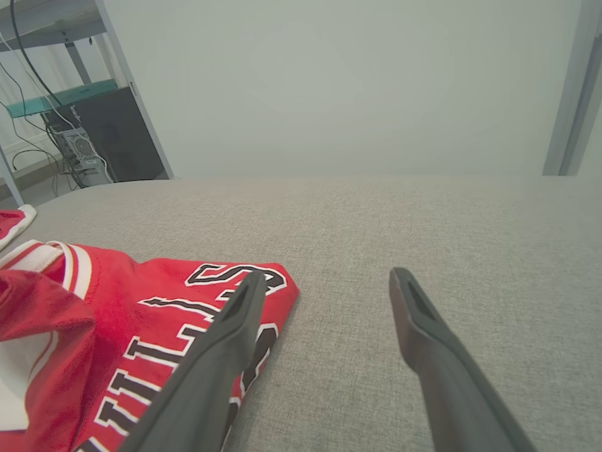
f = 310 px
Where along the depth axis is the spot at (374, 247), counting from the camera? It's about 261 millimetres away.
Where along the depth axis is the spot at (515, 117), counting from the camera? It's about 576 millimetres away.
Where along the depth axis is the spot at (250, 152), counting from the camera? It's about 820 millimetres away.
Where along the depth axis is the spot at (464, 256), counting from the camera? It's about 233 millimetres away.
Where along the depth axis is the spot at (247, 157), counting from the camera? It's about 831 millimetres away.
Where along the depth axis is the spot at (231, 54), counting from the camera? It's about 717 millimetres away.
